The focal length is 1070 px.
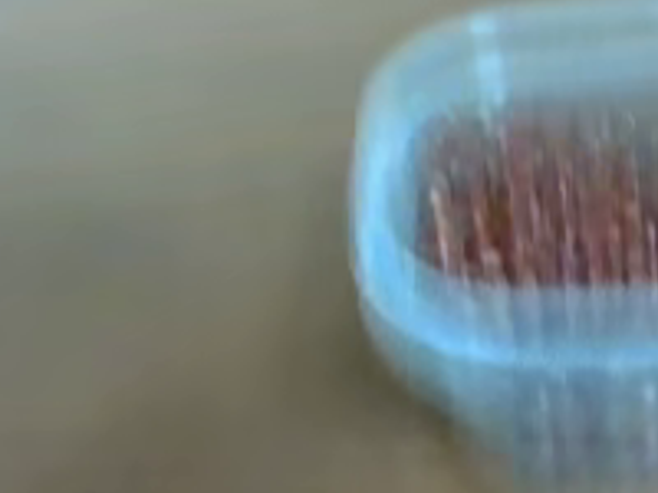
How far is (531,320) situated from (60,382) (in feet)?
0.529

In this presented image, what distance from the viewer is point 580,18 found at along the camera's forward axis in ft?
0.898

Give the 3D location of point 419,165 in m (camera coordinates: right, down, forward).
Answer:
(0.022, -0.019, 0.255)

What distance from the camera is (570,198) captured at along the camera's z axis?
0.259 m

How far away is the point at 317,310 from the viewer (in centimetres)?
31.5

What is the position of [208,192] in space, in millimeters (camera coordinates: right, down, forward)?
(-38, -18, 367)

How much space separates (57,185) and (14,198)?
15mm

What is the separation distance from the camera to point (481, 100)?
277mm

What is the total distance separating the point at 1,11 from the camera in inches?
19.44

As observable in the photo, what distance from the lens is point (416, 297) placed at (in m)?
0.208

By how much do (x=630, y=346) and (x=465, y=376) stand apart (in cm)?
3.6

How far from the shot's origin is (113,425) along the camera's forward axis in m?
0.298

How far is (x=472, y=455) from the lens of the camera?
0.266m

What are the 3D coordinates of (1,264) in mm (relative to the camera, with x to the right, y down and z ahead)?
(-101, 5, 360)

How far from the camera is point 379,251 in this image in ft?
0.714

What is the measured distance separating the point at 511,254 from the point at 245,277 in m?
0.110
